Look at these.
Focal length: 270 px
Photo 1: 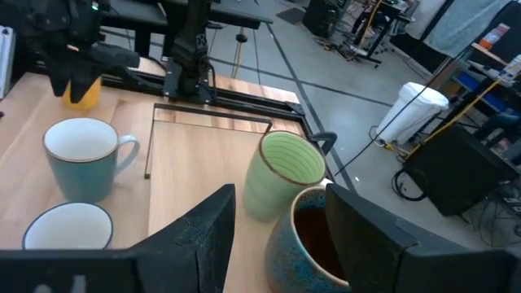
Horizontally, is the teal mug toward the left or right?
Left.
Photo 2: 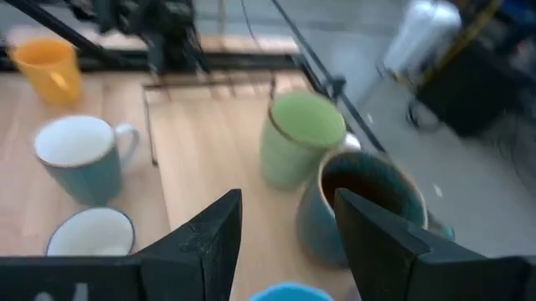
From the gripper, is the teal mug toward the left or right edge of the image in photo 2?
Left.
